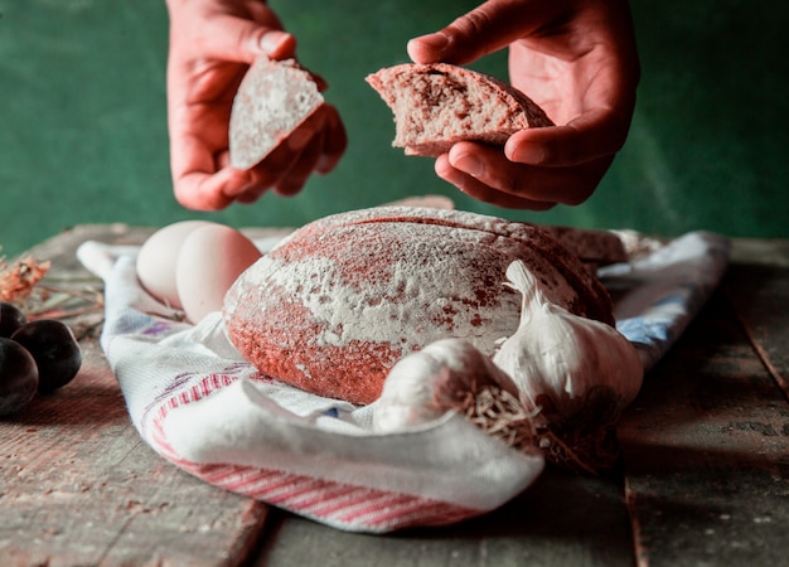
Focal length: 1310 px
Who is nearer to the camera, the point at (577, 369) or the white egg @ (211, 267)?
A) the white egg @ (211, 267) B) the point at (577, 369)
B) the point at (577, 369)
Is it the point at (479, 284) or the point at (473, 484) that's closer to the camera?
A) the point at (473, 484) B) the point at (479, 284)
A) the point at (473, 484)
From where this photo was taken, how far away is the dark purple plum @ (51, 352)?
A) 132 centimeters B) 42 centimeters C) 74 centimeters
C) 74 centimeters
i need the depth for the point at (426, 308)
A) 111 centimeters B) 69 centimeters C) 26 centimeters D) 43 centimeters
B) 69 centimeters
